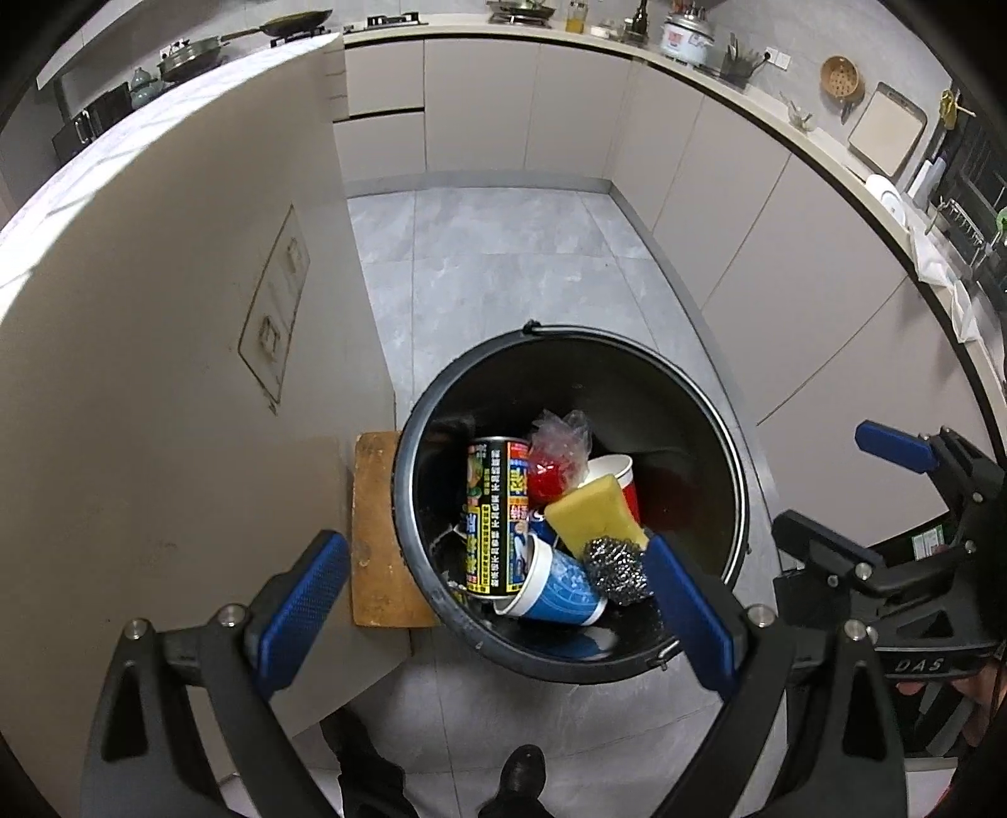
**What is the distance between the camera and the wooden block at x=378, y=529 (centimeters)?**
44.7

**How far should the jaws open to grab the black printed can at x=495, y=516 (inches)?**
2.1

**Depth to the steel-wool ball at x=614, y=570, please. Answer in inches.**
11.3

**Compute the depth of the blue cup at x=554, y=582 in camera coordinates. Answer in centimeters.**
29.2

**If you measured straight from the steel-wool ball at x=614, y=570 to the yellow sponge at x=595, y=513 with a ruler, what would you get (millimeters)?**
51

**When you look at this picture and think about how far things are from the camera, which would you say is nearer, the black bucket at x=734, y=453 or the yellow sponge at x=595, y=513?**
black bucket

